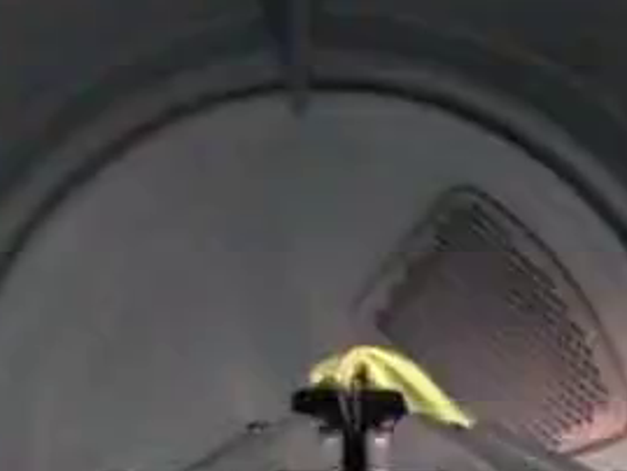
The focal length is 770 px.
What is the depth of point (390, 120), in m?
0.625
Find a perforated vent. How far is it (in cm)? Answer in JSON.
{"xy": [483, 308], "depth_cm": 63.2}
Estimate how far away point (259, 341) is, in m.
0.638
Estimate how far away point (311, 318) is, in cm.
64.2
